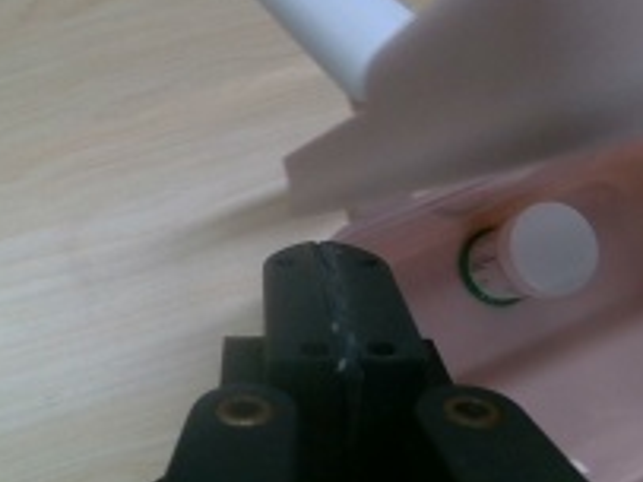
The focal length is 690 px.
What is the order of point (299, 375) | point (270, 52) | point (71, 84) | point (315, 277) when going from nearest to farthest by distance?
point (299, 375)
point (315, 277)
point (71, 84)
point (270, 52)

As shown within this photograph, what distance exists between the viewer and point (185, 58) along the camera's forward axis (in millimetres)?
346

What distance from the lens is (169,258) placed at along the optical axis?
323 millimetres

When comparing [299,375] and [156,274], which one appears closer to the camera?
[299,375]

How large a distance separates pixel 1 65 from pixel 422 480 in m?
0.323

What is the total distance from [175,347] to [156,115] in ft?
0.376

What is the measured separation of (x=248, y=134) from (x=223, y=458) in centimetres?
29.1

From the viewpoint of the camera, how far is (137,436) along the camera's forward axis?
0.993ft

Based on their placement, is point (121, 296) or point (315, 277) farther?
point (121, 296)

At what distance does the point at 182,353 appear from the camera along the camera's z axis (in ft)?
1.031

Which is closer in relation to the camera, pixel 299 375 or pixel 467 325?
pixel 299 375

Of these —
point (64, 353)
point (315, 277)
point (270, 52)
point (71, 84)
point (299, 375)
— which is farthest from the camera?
point (270, 52)

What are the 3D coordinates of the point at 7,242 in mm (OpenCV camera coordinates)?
(-146, 1, 308)

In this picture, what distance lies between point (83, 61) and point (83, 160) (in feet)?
0.169

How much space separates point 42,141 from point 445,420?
0.974 ft

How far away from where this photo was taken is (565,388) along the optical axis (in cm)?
35.0

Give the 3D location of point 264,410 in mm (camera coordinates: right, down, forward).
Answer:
(-6, 18, 73)

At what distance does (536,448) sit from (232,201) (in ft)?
0.911

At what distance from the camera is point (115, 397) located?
0.997 feet

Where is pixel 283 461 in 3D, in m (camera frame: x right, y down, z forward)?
(-0.004, 0.021, 0.065)

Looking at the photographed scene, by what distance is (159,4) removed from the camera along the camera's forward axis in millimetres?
350

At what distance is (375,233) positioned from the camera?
346 millimetres

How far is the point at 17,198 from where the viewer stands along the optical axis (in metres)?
0.313
